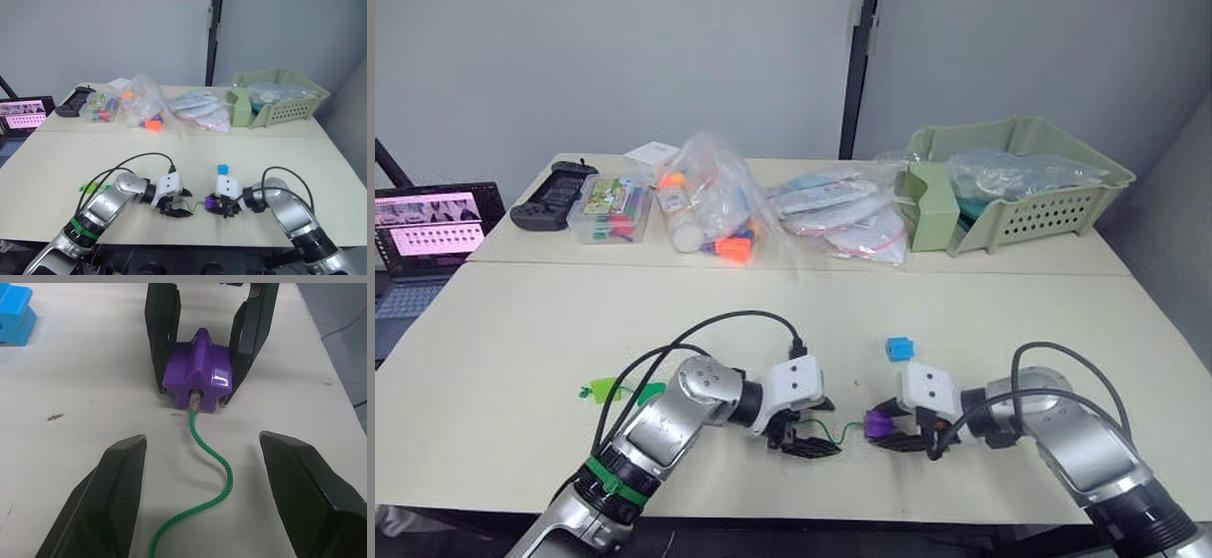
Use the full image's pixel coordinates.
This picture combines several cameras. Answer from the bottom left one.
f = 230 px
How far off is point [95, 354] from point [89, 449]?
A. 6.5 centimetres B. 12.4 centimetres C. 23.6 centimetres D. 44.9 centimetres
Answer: A
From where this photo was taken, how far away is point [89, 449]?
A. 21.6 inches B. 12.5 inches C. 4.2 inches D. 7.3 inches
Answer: C
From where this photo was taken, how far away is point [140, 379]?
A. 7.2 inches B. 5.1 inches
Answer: B
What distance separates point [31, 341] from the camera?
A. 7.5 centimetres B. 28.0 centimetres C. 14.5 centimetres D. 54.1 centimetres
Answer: C
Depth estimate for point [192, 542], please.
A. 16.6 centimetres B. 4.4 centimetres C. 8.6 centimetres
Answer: C
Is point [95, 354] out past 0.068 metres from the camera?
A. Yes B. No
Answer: A
